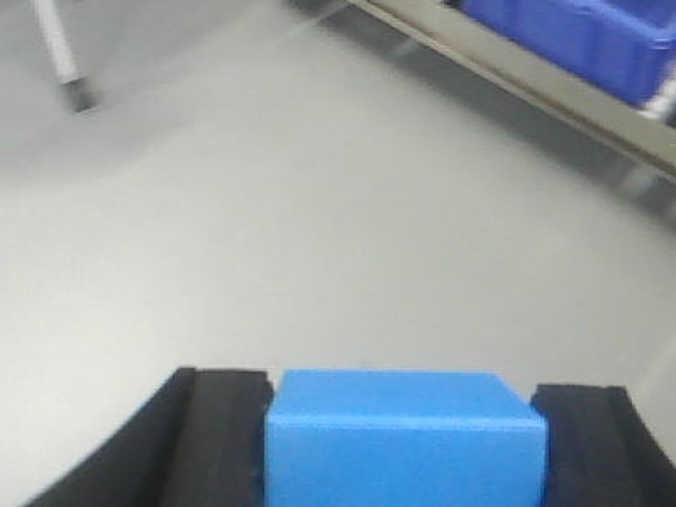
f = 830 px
Seen from the camera, the spot at pixel column 654, row 434 lies at a depth of 116 cm.
The distance between the lens and the spot at pixel column 22, row 397 is 118 cm.
From the camera's viewpoint, the farther of the spot at pixel column 75, row 68 and the spot at pixel column 72, row 268 is the spot at pixel column 75, row 68.
The spot at pixel column 398, row 46 sits 160 cm from the camera.
